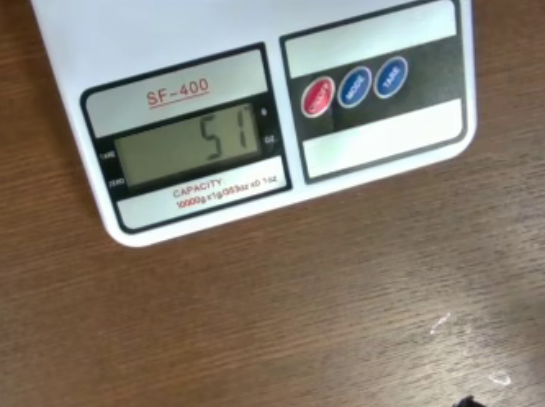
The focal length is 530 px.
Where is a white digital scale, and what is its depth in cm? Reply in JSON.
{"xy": [262, 62], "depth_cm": 19.0}
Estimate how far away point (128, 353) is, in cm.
23.1
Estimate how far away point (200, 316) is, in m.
0.23
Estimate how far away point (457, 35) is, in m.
0.20
